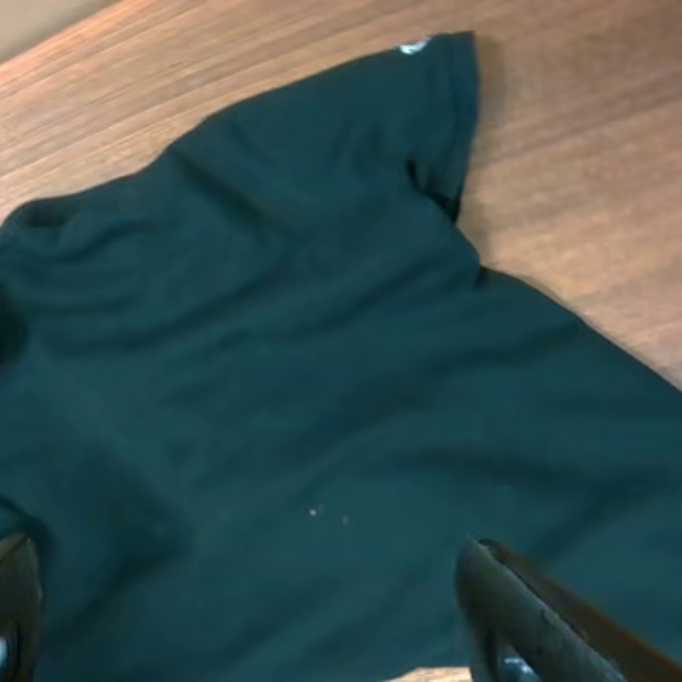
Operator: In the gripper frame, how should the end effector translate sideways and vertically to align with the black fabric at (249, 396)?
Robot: Left by 0.4 inches and down by 4.7 inches
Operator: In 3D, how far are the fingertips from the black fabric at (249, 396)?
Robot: Around 11.2 inches
